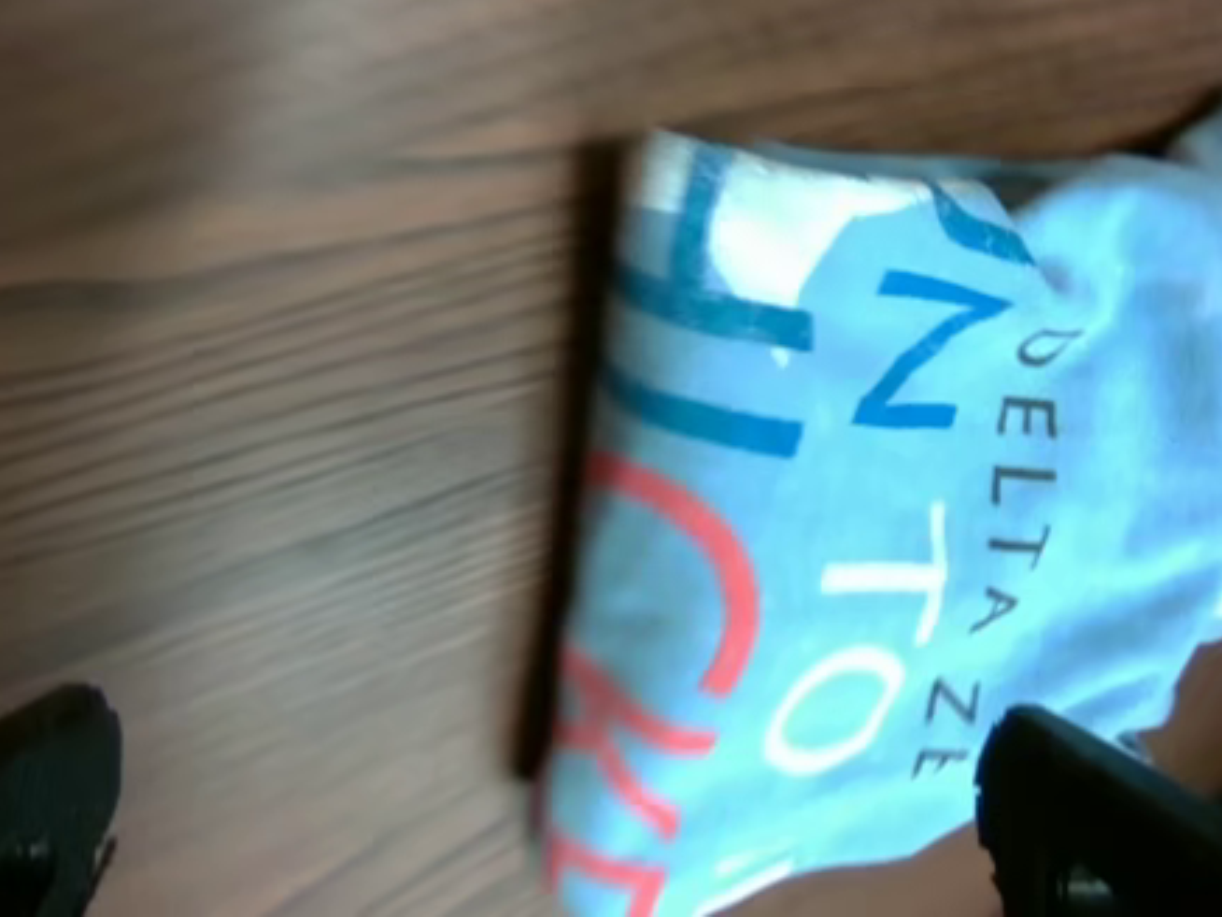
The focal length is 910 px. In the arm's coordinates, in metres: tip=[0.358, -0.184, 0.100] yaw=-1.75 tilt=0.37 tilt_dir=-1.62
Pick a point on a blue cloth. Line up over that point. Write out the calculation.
Blue cloth: pixel (973, 368)
Where the gripper would land: (367, 385)
Error right in the picture ≈ 0.115 m
Error up in the picture ≈ 0.005 m
Picture right, in the arm's axes = (cos(yaw), sin(yaw)) = (cos(-1.75), sin(-1.75)) = (-0.178, -0.984)
Picture up, in the arm's axes = (-sin(yaw), cos(yaw)) = (0.984, -0.178)
Move = error right · picture right + error up · picture up = 0.115 · (-0.178, -0.984) + 0.005 · (0.984, -0.178) = (-0.016, -0.114) m
Target = tip + move = (0.358, -0.184) + (-0.016, -0.114) = (0.342, -0.298) m
Distance to move = √((-0.016)² + (-0.114)²) = 0.115 m
Lined up before the move (within 0.02 m)? 0.115 ≥ 0.02, so no
